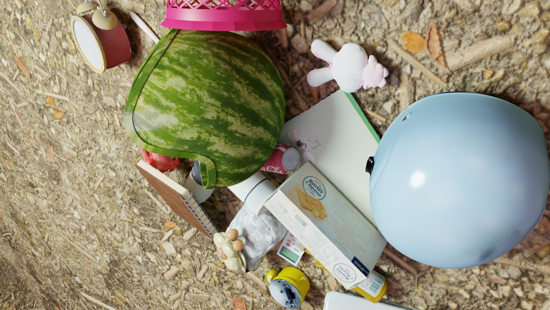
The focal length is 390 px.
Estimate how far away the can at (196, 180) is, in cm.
86.7
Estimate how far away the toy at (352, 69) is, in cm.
59.3
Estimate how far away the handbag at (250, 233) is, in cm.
82.7
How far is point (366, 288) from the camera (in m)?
0.730
